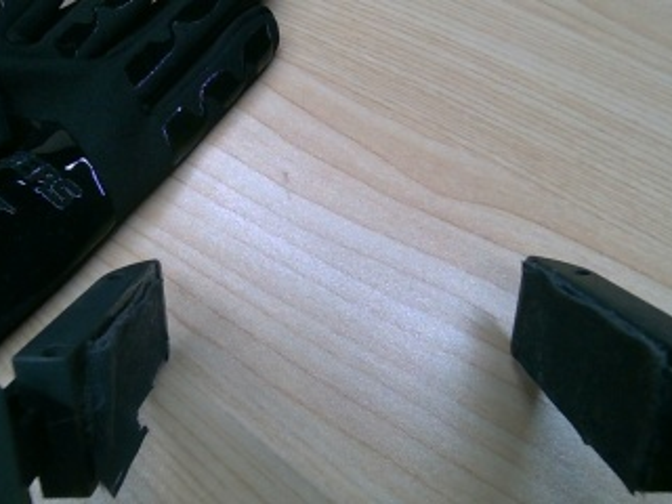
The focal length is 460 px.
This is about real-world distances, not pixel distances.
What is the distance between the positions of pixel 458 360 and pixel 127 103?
0.11m

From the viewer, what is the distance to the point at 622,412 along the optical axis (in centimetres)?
6.6

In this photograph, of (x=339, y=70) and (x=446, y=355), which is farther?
(x=339, y=70)

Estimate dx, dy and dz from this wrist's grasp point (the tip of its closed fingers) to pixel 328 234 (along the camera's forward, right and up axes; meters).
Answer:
(0.005, -0.002, 0.011)

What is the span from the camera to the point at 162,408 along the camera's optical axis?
0.307 ft

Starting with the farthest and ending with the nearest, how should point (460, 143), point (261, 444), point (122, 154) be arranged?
point (460, 143) → point (122, 154) → point (261, 444)

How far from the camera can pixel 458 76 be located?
0.491 feet

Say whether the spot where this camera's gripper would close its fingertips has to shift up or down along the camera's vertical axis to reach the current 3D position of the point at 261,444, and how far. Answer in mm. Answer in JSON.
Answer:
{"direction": "down", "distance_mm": 33}

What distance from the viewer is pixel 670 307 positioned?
0.375 ft

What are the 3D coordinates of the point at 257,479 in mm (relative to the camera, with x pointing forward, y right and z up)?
(89, -16, -45)

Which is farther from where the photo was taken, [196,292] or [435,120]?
[435,120]

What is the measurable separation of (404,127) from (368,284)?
53 millimetres

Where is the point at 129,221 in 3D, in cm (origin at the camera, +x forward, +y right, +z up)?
(11.5, -5.4, 0.8)

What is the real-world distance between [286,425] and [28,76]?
116 millimetres

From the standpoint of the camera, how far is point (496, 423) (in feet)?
0.32

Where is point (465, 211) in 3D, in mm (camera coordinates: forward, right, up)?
(124, 34, 11)

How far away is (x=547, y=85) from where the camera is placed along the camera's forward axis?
0.493ft

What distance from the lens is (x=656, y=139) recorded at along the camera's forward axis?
141 millimetres

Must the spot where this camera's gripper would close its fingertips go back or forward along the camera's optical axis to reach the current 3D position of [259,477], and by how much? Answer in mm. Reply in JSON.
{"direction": "back", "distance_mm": 24}

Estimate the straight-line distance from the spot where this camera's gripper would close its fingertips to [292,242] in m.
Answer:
0.01

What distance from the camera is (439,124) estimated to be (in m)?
0.14

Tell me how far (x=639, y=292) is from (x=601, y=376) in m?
0.06

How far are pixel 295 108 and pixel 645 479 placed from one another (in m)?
0.12

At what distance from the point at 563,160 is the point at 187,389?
11.8cm

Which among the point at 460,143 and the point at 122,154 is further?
the point at 460,143

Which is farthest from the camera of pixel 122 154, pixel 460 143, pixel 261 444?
pixel 460 143

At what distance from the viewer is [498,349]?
10.6 centimetres
